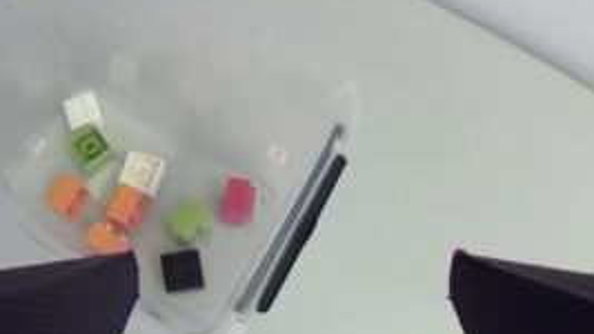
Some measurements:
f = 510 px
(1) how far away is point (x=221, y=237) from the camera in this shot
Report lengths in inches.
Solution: About 16.9 inches.
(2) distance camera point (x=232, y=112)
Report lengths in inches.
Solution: Maybe 15.0 inches.
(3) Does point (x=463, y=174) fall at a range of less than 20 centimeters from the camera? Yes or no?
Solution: No
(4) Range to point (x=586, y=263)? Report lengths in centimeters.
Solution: About 45.9 centimeters.
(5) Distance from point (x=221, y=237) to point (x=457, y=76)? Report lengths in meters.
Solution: Around 0.304 meters.
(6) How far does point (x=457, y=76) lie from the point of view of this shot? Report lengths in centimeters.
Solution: Around 52.9 centimeters.
